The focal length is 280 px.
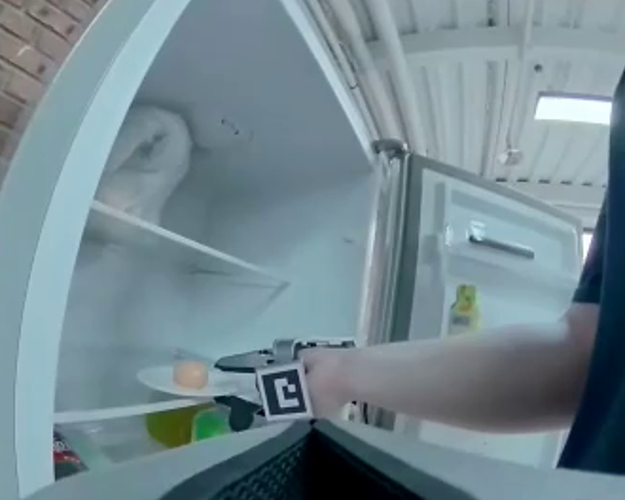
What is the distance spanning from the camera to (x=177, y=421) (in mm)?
440

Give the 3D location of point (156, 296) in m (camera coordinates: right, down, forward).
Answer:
(-0.343, 0.096, 0.577)

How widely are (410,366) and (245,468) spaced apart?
0.670 ft

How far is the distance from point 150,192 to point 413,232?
0.42 meters

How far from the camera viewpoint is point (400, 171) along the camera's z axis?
19.91 inches

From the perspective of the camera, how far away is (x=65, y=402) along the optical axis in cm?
37.0

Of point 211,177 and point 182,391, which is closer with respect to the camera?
point 182,391

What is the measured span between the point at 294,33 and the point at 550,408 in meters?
0.44

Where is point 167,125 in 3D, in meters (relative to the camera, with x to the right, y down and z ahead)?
(-0.199, -0.175, 0.364)

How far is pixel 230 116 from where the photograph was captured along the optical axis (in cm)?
40.7

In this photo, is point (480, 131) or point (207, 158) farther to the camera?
point (480, 131)

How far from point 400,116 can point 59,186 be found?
2146mm

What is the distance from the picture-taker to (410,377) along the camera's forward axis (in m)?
0.23

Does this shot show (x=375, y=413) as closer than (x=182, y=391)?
No

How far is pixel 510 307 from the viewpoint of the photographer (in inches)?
17.91

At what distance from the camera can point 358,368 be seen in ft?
0.85

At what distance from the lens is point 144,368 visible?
21.03 inches
